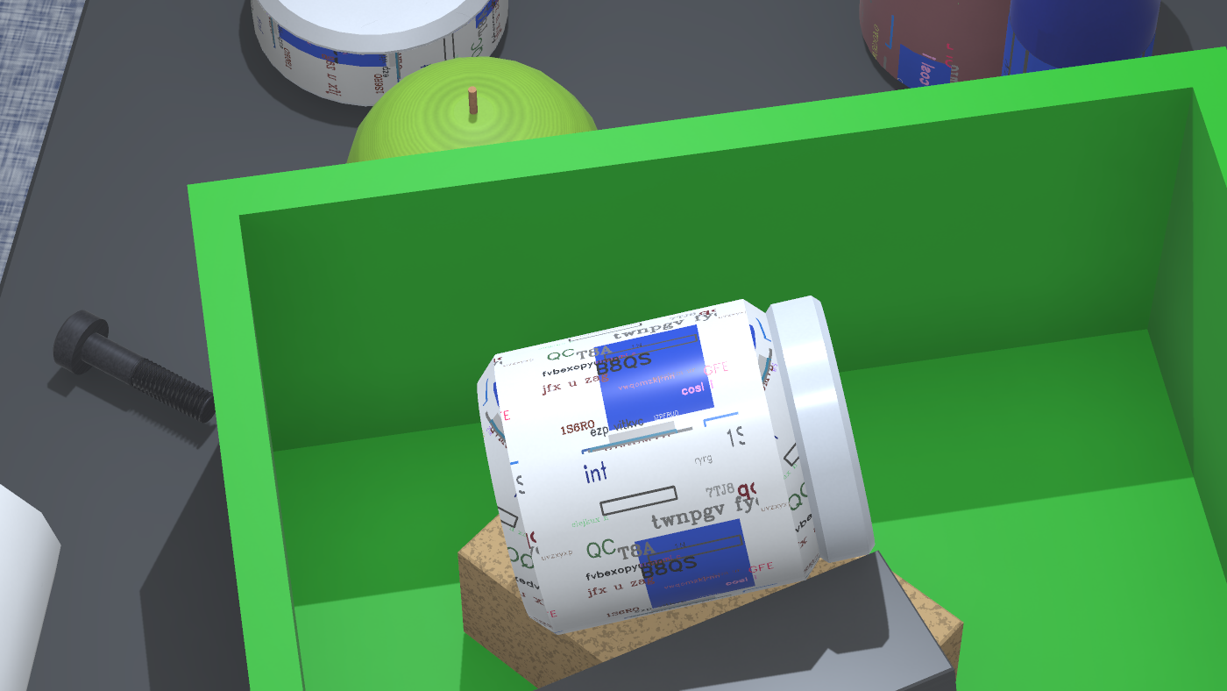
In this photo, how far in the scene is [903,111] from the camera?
1043mm

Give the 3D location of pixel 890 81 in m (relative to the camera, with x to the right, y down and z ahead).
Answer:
(0.091, -0.087, 1.206)

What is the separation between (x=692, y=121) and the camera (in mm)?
1042

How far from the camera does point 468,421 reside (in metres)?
1.12

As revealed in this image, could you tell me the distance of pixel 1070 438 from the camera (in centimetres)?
111.9

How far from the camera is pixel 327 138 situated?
1.19 m

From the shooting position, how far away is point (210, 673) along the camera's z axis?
42.34 inches

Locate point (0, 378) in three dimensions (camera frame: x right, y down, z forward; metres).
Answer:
(-0.190, 0.010, 1.138)

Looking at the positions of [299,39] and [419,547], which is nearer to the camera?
[419,547]

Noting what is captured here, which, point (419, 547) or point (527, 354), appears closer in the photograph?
point (527, 354)

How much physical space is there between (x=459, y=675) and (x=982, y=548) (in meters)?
0.16

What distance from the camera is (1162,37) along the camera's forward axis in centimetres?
121.7

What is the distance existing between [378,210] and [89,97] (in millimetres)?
207

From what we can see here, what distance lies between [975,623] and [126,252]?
297mm

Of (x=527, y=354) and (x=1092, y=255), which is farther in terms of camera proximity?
(x=1092, y=255)

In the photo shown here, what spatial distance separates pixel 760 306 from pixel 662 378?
149mm

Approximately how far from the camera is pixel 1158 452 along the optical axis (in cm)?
111.5

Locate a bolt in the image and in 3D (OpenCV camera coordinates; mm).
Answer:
(126, 366), at (-149, 6, 1124)
